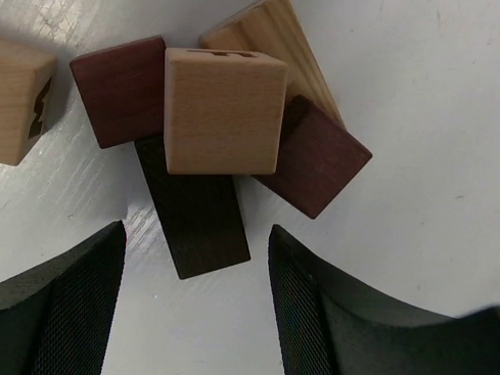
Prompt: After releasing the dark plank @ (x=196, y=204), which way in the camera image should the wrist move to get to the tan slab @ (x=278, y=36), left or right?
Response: right

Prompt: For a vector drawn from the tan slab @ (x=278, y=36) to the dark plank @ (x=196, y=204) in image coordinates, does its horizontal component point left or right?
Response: left

